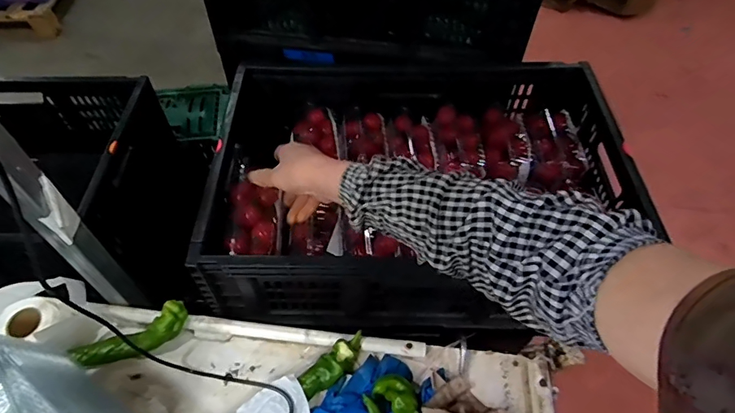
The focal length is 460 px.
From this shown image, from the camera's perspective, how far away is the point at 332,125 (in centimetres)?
77.9

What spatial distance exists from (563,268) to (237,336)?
46.1cm

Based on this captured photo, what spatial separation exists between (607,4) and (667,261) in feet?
8.670

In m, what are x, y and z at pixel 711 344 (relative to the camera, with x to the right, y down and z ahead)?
(0.173, 0.069, 0.240)

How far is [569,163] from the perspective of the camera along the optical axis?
2.432 feet

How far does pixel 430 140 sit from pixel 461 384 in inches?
14.72

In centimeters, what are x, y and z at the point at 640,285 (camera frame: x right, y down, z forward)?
(16.2, 4.7, 28.0)

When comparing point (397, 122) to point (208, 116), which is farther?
point (208, 116)

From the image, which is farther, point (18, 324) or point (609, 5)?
point (609, 5)

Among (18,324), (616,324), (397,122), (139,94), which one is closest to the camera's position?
(616,324)

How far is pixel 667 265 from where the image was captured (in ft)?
0.934

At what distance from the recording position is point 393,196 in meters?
0.434

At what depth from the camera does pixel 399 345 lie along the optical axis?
2.058 feet

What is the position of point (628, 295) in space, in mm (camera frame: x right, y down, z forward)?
(156, 53, 283)

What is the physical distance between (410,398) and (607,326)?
1.097 ft

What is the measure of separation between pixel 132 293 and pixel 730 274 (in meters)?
0.654

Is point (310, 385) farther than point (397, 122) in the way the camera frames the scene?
No

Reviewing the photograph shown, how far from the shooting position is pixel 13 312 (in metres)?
0.592

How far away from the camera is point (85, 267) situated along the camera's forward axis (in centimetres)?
55.1

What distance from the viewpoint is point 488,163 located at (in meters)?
0.760

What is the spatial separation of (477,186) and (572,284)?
0.387ft

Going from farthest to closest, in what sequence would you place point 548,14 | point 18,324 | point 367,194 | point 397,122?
1. point 548,14
2. point 397,122
3. point 18,324
4. point 367,194

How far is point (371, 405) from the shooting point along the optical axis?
567 mm
